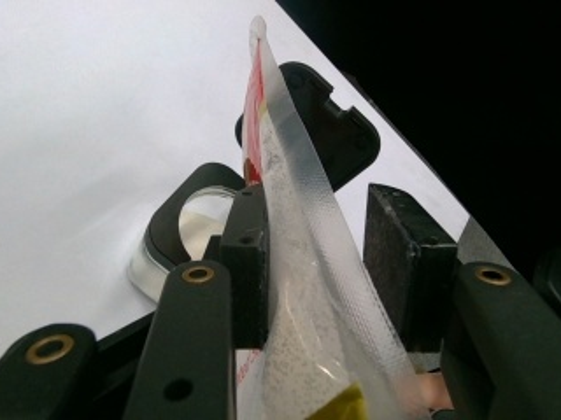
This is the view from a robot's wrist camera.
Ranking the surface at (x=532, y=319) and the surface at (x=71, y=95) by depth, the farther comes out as the surface at (x=71, y=95).
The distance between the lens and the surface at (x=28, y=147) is 26.8 centimeters.
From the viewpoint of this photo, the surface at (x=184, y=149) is 32.8 centimeters away.
